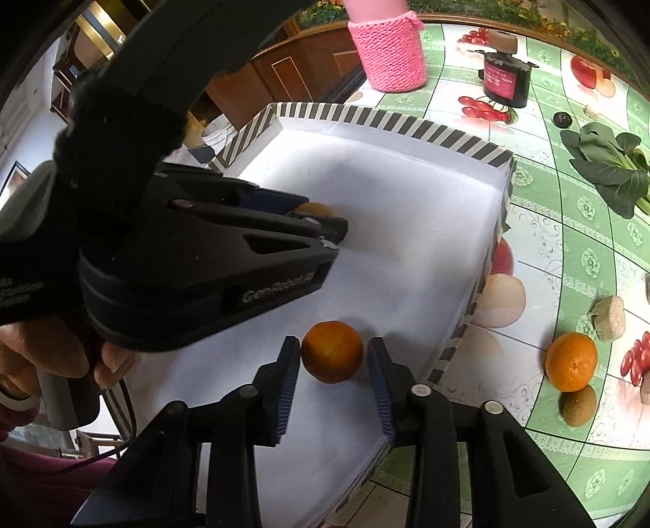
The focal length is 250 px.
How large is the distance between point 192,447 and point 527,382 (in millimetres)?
159

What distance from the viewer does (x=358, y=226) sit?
16.3 cm

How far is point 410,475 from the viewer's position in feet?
0.333

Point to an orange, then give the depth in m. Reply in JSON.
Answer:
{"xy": [332, 351], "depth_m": 0.113}

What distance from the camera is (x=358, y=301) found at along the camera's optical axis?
5.71 inches

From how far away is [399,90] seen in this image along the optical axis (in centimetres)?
22.4

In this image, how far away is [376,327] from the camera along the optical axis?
136 millimetres

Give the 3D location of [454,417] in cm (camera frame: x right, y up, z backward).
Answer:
(4.1, -4.6, -6.6)

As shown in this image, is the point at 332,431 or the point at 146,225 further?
the point at 332,431

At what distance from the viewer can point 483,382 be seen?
0.359ft

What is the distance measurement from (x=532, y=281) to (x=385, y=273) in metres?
0.096

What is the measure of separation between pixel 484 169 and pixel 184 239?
17.9 centimetres

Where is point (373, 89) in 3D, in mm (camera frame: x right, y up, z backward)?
(53, 239, -246)

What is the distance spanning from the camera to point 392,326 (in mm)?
134

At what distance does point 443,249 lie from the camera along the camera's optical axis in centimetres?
14.1

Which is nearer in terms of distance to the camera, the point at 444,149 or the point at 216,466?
the point at 216,466

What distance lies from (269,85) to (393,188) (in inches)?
47.73

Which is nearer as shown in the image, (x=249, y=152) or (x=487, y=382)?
(x=487, y=382)
